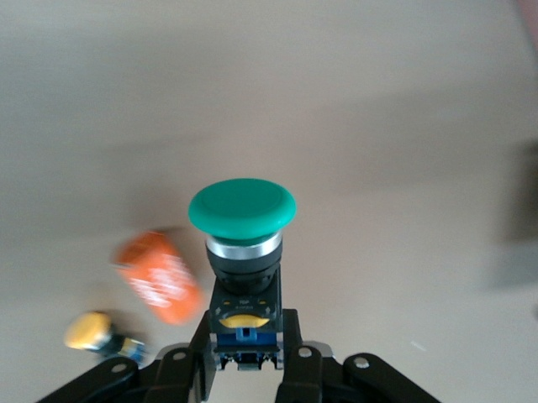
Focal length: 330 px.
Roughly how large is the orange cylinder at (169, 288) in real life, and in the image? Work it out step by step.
Physical size ≈ 9.0 cm
Endpoints: (130, 240), (192, 316)
Apparent size = sqrt((192 - 130)^2 + (316 - 240)^2) = 98 px
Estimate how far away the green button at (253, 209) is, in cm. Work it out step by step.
Physical size ≈ 3.6 cm
Endpoints: (189, 209), (295, 209)
Apparent size = 295 - 189 = 106 px
Distance = focal length * physical size / apparent size = 330 * 3.6 / 106 = 11.2 cm
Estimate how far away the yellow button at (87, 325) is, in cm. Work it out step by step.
Physical size ≈ 3.7 cm
Endpoints: (87, 313), (87, 349)
Apparent size = 349 - 313 = 36 px
Distance = focal length * physical size / apparent size = 330 * 3.7 / 36 = 33.9 cm
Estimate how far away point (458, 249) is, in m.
0.33
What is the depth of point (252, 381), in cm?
43.5
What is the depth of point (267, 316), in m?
0.11
